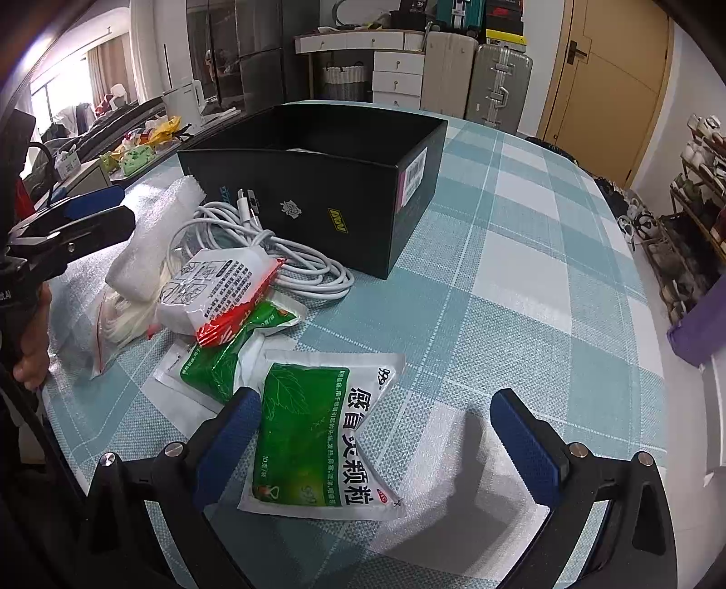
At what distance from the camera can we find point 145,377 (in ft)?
0.395

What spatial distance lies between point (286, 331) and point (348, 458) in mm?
77

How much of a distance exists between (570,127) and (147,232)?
245.7 cm

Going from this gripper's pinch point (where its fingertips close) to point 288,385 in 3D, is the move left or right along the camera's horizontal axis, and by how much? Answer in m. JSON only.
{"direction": "left", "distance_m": 0.039}

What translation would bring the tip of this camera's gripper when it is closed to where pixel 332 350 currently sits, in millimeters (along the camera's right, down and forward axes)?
(-24, -18, 11)

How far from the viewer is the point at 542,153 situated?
36.8cm

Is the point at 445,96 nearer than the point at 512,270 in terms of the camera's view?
No

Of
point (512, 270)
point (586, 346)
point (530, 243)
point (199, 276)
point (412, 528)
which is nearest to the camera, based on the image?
point (412, 528)

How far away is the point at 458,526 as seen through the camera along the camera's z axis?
0.091 m

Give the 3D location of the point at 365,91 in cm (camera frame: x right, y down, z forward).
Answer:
(-8.3, -162.7, 155.6)

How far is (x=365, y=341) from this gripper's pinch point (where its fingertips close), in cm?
2.8

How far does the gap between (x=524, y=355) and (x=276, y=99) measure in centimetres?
248.6

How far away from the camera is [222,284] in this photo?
0.108 metres

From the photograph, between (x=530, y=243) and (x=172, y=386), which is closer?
(x=172, y=386)

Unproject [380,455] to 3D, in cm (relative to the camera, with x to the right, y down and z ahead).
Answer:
(0.2, 6.2, 11.1)

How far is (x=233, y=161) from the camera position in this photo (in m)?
0.137

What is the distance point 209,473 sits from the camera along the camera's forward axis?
0.061 m

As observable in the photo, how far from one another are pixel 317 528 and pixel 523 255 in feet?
0.721

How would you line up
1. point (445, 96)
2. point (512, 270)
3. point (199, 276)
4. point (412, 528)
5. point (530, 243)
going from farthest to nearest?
1. point (445, 96)
2. point (530, 243)
3. point (512, 270)
4. point (199, 276)
5. point (412, 528)

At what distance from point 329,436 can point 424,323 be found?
0.081 meters

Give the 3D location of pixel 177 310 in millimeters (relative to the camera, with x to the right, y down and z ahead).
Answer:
(-86, -2, 98)

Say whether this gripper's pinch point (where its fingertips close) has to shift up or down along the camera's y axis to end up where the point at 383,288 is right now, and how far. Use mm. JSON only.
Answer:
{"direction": "up", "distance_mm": 52}

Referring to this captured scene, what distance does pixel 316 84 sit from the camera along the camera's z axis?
5.260ft

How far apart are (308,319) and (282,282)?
26mm

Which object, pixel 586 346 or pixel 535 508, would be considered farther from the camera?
pixel 586 346

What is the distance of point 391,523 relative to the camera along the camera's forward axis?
93mm

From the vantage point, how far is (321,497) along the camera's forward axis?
8.7 cm
